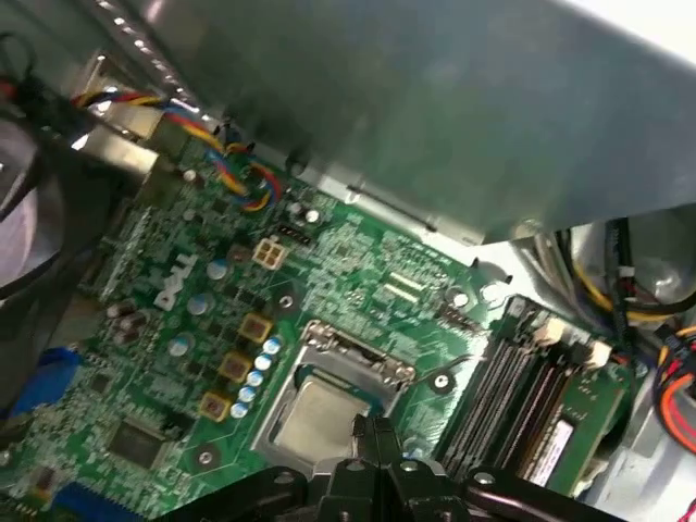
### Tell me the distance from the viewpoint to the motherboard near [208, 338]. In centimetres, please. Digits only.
18

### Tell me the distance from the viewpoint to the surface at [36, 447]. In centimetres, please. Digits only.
18

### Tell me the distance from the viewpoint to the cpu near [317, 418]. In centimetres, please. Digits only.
18

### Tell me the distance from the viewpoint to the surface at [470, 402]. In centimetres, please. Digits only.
18

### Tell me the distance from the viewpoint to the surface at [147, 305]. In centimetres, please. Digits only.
18

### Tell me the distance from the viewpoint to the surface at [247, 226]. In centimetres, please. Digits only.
19

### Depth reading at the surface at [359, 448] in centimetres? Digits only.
13

